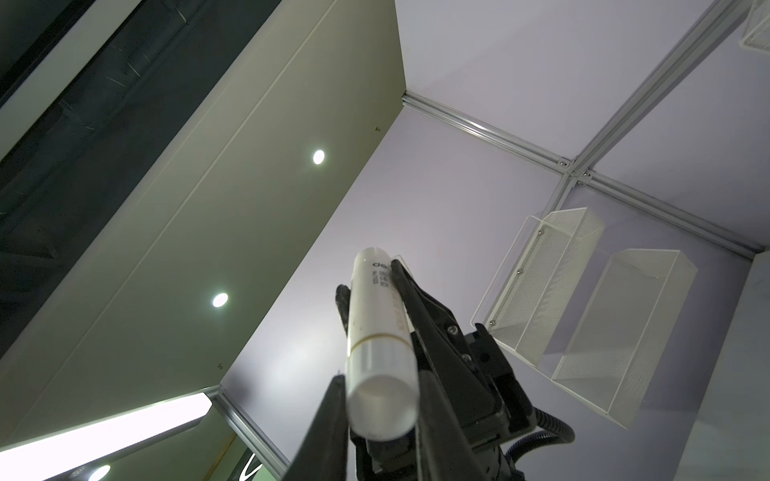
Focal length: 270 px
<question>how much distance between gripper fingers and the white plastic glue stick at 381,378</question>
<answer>2.2 cm</answer>
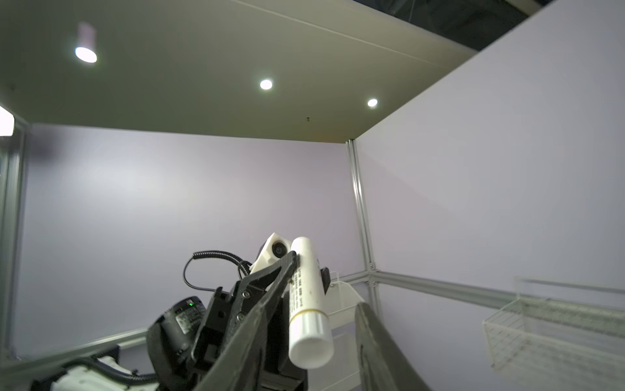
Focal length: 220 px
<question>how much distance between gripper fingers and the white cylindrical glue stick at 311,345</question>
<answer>3.2 cm</answer>
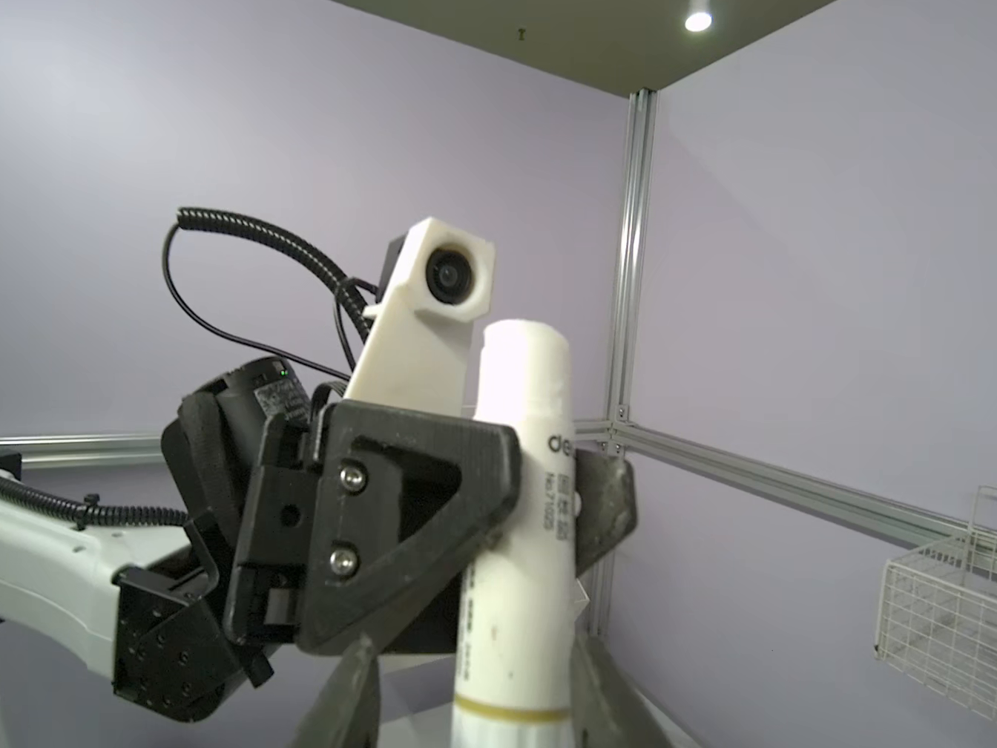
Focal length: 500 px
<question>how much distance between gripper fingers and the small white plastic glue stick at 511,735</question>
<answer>1.3 cm</answer>
